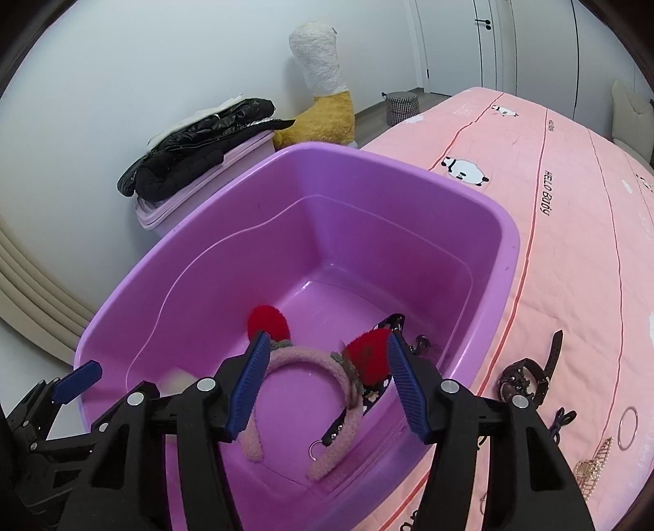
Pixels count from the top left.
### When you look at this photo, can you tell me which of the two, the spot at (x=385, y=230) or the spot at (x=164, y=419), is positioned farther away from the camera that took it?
The spot at (x=385, y=230).

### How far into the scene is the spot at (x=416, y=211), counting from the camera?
Approx. 21 cm.

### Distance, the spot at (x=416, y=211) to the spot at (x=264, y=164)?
Approx. 16 cm.

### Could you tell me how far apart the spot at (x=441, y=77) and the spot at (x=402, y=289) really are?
Approx. 299 cm.

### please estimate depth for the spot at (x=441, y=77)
Approx. 190 cm.

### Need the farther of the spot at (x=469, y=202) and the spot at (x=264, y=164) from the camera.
The spot at (x=264, y=164).

